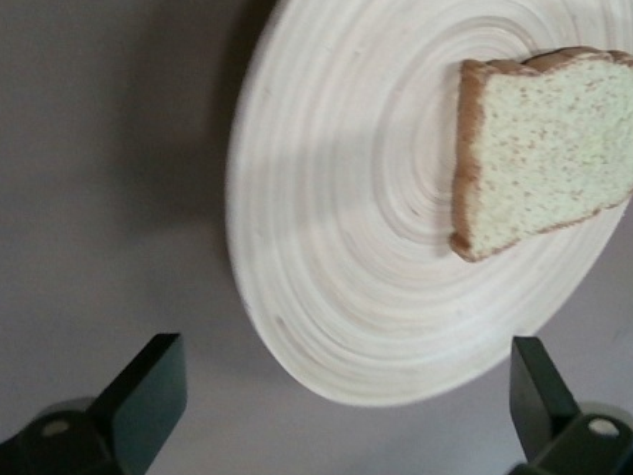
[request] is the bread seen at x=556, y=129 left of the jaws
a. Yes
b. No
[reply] b. No
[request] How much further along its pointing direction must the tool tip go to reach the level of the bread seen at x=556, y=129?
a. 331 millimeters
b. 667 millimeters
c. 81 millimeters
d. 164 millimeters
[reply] d. 164 millimeters
